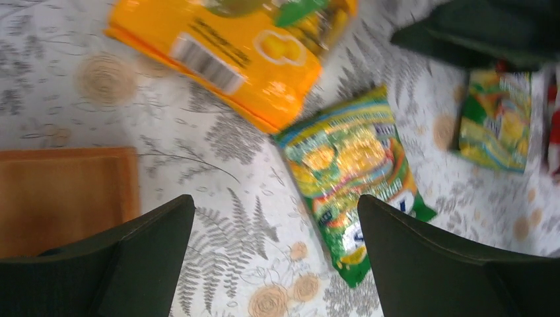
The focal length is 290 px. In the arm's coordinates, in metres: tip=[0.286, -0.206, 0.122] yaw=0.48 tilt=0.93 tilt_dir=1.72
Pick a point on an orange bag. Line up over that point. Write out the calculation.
Orange bag: at (218, 39)
Spot straight below the gripper: (229, 181)
Error right in the image ≈ -0.020 m
Error up in the image ≈ 0.097 m
Image right, in the arm's axes = (cos(yaw), sin(yaw)) = (cos(0.48), sin(0.48)) = (0.887, 0.462)
Image up, in the arm's axes = (-sin(yaw), cos(yaw)) = (-0.462, 0.887)
Move = error right × image right + error up × image up = -0.020 × (0.887, 0.462) + 0.097 × (-0.462, 0.887) = (-0.063, 0.077) m
Goal = tip + move = (0.286, -0.206) + (-0.063, 0.077) = (0.223, -0.129) m
Length of the move = √((-0.063)² + 0.077²) = 0.099 m
Lined up before moving (within 0.02 m)? 0.099 ≥ 0.02, so no
